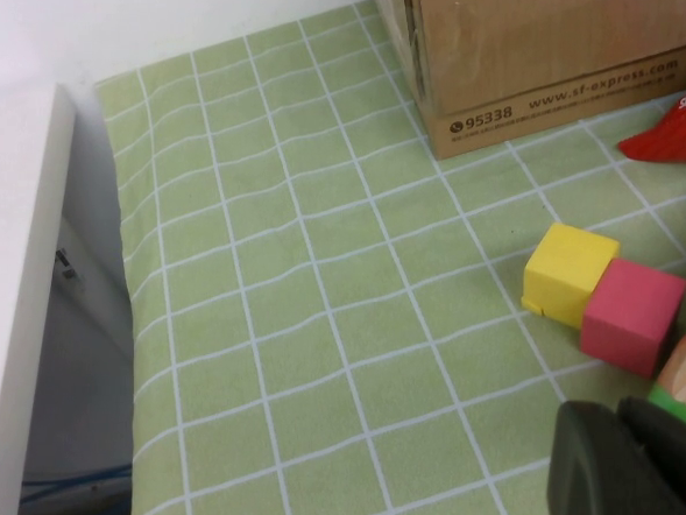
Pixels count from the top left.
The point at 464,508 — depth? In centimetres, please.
32.4
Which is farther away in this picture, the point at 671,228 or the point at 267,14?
point at 267,14
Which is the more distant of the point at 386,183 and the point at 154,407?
point at 386,183
